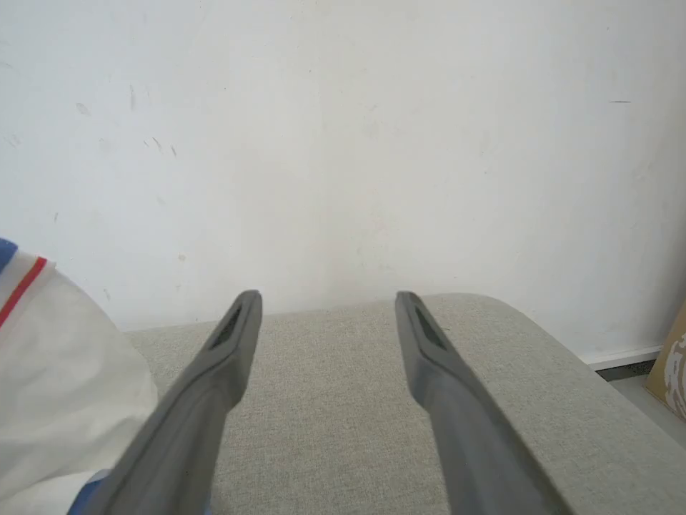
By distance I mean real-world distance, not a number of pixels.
Distance between pixel x=280, y=132 and pixel x=45, y=158 please
Tell me briefly. -> Looks like 11.9 inches.
Distance between pixel x=239, y=207 and pixel x=361, y=307 please
Tell me briefly. -> Looks like 8.7 inches.
Distance between pixel x=148, y=151 and pixel x=186, y=168 please
Tell me briefly. -> Looks like 2.0 inches.
Tell me how far into the scene pixel x=239, y=207 sits, measured from the camera. Tell me briefly. -> Roughly 19.5 inches from the viewpoint.
What's the depth to pixel x=280, y=132? Tell me briefly. -> Close to 18.3 inches.
What is the depth value of pixel x=361, y=307? Tell me briefly. -> 18.3 inches, roughly.
the depth at pixel x=186, y=168? Tell me briefly. -> Close to 18.2 inches.
